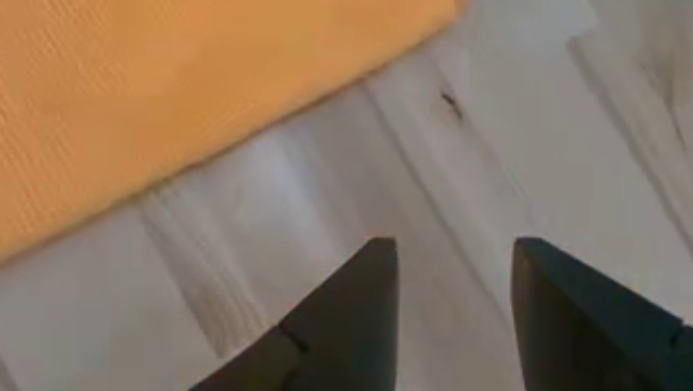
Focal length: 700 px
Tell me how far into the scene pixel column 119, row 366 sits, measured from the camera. approximately 18 centimeters
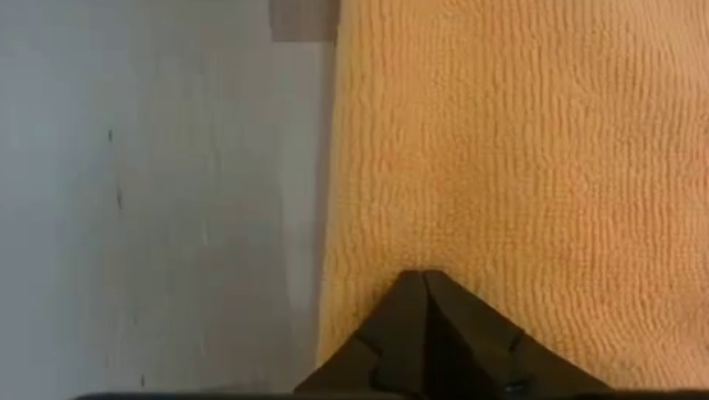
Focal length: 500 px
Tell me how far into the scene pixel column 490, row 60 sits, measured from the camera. approximately 11 centimeters
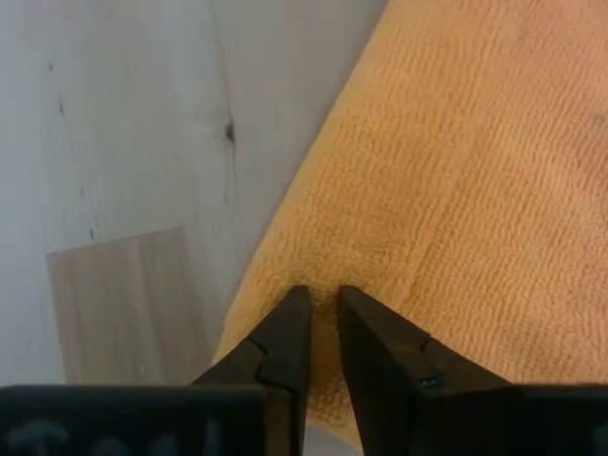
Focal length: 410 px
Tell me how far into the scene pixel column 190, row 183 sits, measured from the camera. approximately 12 centimeters
